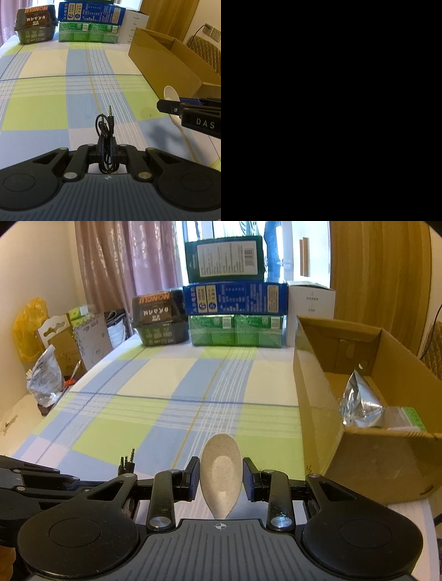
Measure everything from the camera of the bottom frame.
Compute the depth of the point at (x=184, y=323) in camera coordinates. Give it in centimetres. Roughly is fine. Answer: 58
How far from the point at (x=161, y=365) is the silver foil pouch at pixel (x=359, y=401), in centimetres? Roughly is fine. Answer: 46
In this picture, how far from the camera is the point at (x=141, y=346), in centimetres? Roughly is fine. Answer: 64
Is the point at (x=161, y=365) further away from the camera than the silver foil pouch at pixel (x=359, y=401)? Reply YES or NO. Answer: YES
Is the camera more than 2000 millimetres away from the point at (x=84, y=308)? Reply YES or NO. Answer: NO
